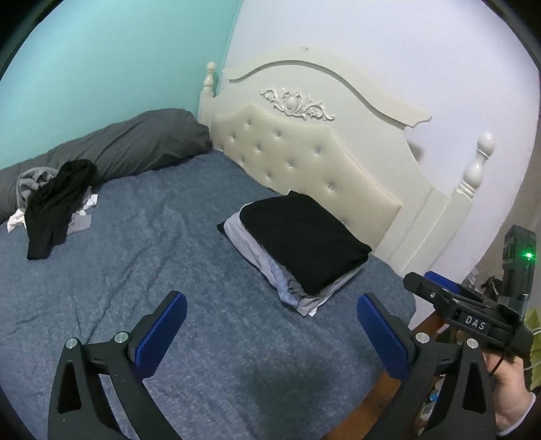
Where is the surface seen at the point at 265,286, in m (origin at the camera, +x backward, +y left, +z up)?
(-0.520, 0.011, -0.127)

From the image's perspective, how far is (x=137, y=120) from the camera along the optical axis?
2.516ft

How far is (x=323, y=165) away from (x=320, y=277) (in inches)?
17.42

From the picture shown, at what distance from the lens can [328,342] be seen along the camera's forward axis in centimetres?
42.2

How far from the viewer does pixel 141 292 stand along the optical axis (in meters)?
0.437

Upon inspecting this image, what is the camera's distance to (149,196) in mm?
721

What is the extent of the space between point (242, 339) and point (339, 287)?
0.863 ft

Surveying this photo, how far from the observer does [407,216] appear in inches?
22.20

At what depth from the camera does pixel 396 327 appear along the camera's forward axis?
0.077 m

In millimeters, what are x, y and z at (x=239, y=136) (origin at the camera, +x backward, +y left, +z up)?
(-917, 144, 469)

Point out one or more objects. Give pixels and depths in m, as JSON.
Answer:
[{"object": "long dark grey bolster pillow", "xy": [135, 146], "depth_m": 0.749}]

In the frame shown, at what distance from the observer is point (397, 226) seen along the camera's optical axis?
0.600m

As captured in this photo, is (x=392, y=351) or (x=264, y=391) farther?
(x=264, y=391)

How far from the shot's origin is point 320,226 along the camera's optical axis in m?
0.506

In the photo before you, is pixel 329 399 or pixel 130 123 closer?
pixel 329 399

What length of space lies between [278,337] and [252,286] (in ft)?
0.476

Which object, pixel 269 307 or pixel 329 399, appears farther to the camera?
pixel 269 307

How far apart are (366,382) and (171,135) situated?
114.8 cm
